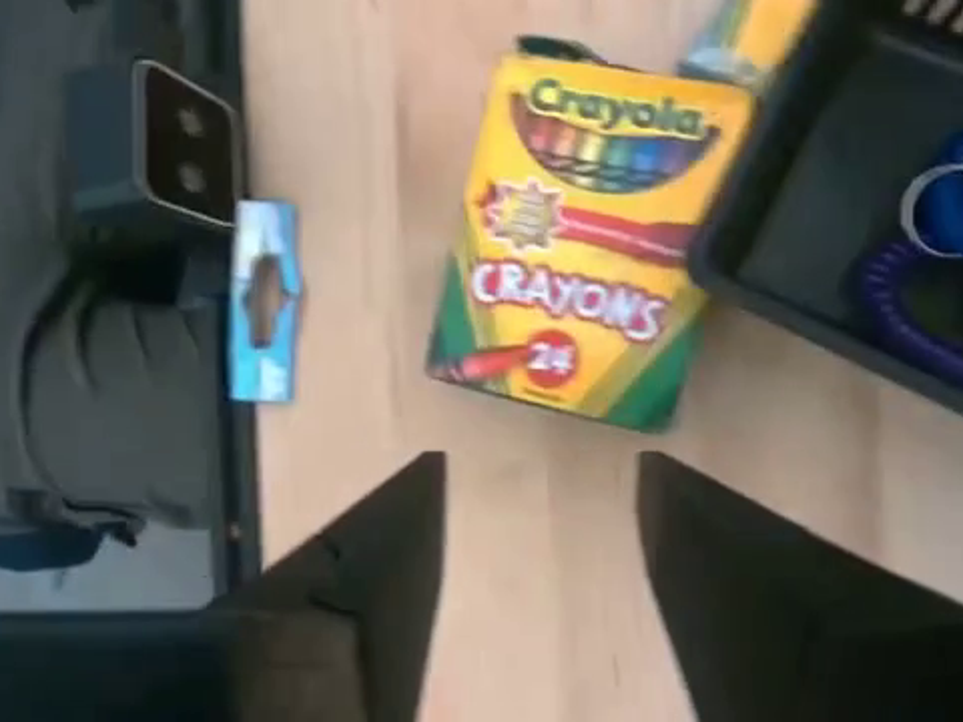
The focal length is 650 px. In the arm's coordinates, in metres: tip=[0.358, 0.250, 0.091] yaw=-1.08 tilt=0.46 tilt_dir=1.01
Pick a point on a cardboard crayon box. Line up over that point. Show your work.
Cardboard crayon box: pixel (572, 301)
Where the gripper would land: (601, 436)
Gap right in the image ≈ -0.006 m
Gap up in the image ≈ 0.040 m
Image right, in the arm's axes = (cos(yaw), sin(yaw)) = (cos(-1.08), sin(-1.08)) = (0.471, -0.882)
Image up, in the arm's axes = (-sin(yaw), cos(yaw)) = (0.882, 0.471)
Move = gap right · image right + gap up · image up = -0.006 · (0.471, -0.882) + 0.040 · (0.882, 0.471) = (0.032, 0.024) m
Target = tip + move = (0.358, 0.250) + (0.032, 0.024) = (0.390, 0.274) m
Distance to move = √(0.032² + 0.024²) = 0.040 m
Lined up already (within 0.02 m)? 0.040 ≥ 0.02, so no
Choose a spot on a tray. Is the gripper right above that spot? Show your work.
Tray: pixel (903, 67)
Where the gripper would land: (601, 436)
Gap right in the image ≈ 0.088 m
Gap up in the image ≈ 0.109 m
Image right, in the arm's axes = (cos(yaw), sin(yaw)) = (cos(-1.08), sin(-1.08)) = (0.471, -0.882)
Image up, in the arm's axes = (-sin(yaw), cos(yaw)) = (0.882, 0.471)
Move = gap right · image right + gap up · image up = 0.088 · (0.471, -0.882) + 0.109 · (0.882, 0.471) = (0.138, -0.026) m
Target = tip + move = (0.358, 0.250) + (0.138, -0.026) = (0.496, 0.224) m
Distance to move = √(0.138² + (-0.026)²) = 0.140 m
Lined up (within 0.02 m)? 0.140 ≥ 0.02, so no
